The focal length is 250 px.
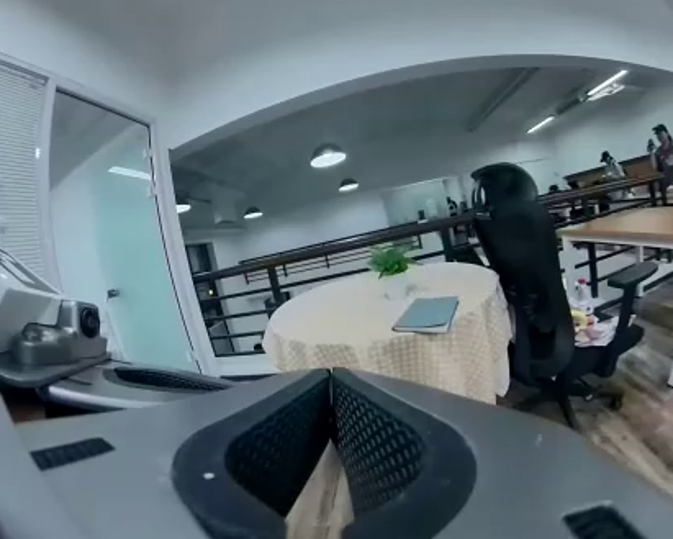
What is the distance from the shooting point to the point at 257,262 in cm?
189.3

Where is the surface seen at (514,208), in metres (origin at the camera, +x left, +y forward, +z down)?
(-0.542, 0.642, -0.174)

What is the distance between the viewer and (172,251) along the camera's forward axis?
172.2 centimetres

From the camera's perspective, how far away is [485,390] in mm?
679

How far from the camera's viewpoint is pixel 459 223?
160.1 cm

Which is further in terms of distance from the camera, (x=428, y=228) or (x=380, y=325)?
(x=428, y=228)

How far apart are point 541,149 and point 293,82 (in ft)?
19.188

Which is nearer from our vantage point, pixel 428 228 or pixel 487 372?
pixel 487 372

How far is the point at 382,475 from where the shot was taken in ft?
0.241

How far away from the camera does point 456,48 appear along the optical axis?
1338mm

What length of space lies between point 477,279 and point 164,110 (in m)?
2.681

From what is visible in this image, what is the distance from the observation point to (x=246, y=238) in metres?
5.904

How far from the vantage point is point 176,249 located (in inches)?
69.17

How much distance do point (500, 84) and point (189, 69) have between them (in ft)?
15.289

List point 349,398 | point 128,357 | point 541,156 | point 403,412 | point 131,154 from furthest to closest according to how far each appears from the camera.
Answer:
point 541,156
point 128,357
point 131,154
point 349,398
point 403,412

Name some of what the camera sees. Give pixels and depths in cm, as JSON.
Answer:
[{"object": "notebook", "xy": [429, 315], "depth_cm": 66.5}]

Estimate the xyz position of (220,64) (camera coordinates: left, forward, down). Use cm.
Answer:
(101.8, 161.6, -177.2)

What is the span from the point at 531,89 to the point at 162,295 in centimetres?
615.8
